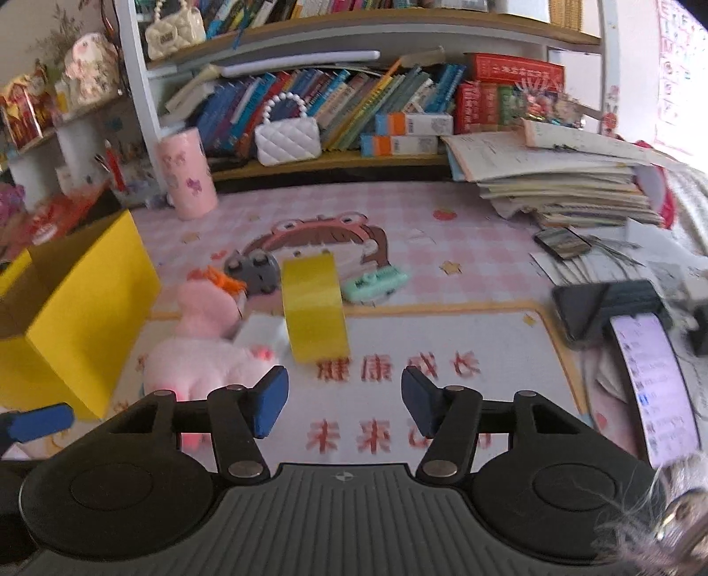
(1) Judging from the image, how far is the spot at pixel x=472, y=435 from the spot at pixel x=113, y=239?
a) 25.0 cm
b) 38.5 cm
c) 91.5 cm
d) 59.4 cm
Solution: b
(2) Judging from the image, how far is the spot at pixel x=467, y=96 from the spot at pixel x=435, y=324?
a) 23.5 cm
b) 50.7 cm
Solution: b
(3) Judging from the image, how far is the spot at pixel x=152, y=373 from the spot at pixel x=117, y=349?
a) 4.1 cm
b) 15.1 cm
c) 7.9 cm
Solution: b
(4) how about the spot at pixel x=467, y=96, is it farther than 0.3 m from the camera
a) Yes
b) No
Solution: a
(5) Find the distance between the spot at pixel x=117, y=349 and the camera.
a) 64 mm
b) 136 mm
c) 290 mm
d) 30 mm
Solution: c
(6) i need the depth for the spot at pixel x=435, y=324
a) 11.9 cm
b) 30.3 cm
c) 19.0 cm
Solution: b
